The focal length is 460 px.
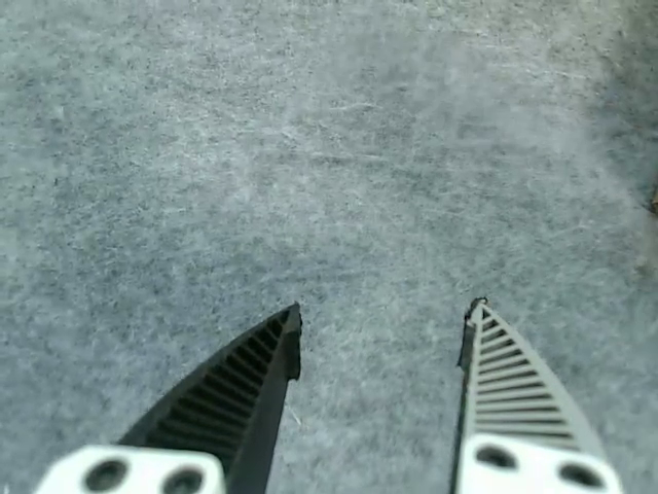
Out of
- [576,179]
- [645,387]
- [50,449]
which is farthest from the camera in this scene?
[576,179]

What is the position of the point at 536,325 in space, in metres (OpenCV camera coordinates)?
(0.076, 0.029, 0.170)

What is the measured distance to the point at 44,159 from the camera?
17.8 cm

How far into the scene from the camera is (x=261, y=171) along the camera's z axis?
184 mm

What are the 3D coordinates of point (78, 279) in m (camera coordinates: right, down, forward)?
(-0.088, 0.012, 0.164)

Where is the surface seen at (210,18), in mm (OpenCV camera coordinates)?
(-53, -101, 207)

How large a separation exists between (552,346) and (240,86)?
0.159 meters

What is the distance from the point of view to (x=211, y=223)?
0.175 metres

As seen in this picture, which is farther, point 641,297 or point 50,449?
point 641,297

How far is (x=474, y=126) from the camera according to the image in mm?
198

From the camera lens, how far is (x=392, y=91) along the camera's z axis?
0.661 ft

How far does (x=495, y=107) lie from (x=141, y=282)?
161mm

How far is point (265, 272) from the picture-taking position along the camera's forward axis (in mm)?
170

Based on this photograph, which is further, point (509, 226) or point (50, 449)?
point (509, 226)

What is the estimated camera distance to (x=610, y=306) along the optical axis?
0.176 meters

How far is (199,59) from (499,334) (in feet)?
0.541

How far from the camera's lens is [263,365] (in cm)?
10.7

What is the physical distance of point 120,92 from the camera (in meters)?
0.191

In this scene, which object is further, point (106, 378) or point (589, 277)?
point (589, 277)

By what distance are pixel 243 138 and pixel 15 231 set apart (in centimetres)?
8.9

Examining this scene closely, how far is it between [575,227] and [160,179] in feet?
0.538

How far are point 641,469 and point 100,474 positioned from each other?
17.0 cm

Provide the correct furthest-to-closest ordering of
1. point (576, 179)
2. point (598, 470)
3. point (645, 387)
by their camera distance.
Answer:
point (576, 179), point (645, 387), point (598, 470)
